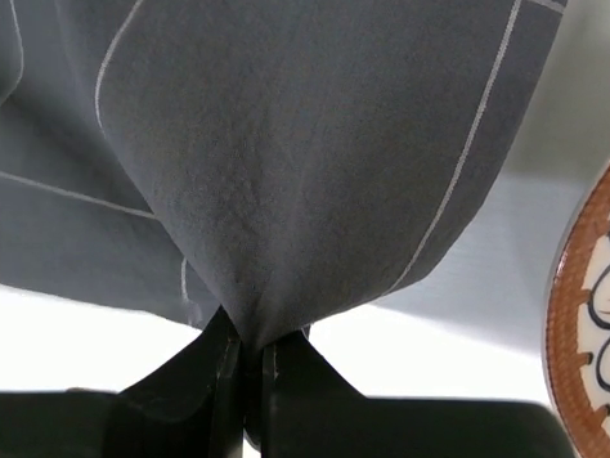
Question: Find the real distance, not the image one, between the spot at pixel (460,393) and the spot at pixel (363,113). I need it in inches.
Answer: 5.1

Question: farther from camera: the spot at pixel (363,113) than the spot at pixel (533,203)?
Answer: No.

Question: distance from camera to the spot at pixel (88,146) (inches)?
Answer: 8.7

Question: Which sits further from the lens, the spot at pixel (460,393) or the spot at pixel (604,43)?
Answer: spot at pixel (460,393)

